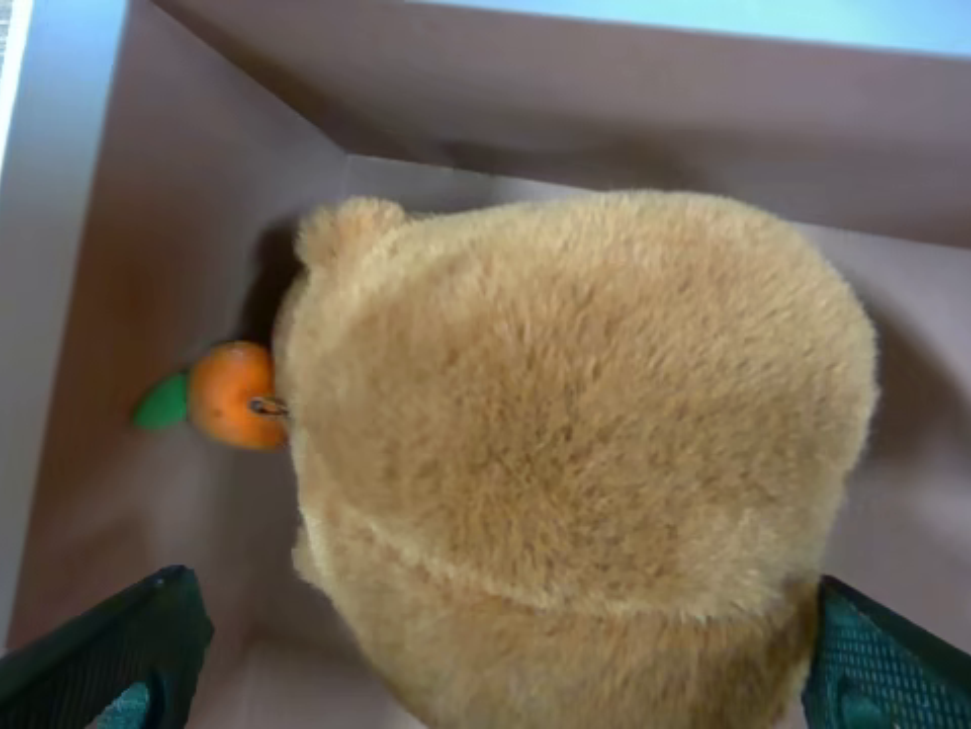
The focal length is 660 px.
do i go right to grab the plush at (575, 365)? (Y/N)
Y
